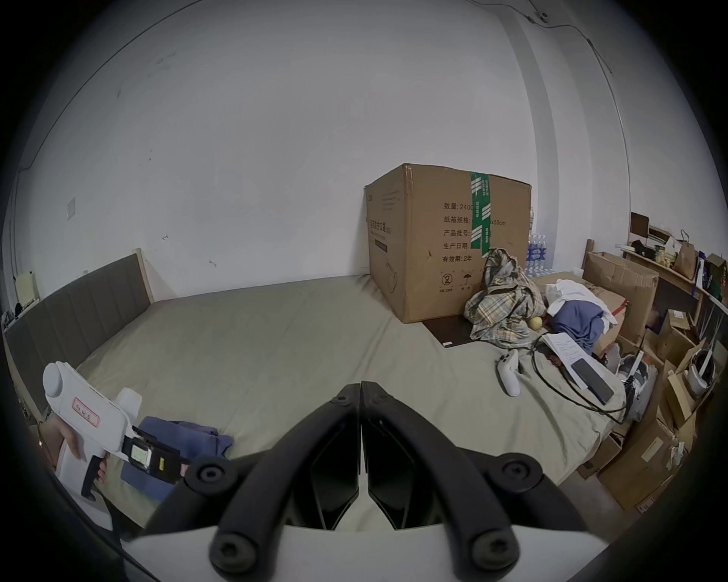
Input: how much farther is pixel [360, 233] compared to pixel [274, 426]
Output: approximately 66.3 centimetres
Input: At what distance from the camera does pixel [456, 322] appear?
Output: approximately 61.5 centimetres
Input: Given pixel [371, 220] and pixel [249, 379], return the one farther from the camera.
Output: pixel [371, 220]
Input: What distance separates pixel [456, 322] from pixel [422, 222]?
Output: approximately 31.4 centimetres
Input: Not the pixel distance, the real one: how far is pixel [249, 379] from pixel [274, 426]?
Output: approximately 16.8 centimetres
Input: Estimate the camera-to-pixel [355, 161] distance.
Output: approximately 87.4 centimetres
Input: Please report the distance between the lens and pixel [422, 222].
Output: approximately 52.8 centimetres
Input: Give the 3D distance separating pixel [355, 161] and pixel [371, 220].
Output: approximately 29.7 centimetres
